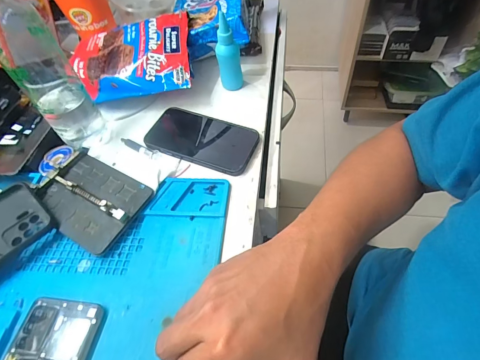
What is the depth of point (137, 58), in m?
0.456
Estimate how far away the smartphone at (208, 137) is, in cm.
41.4
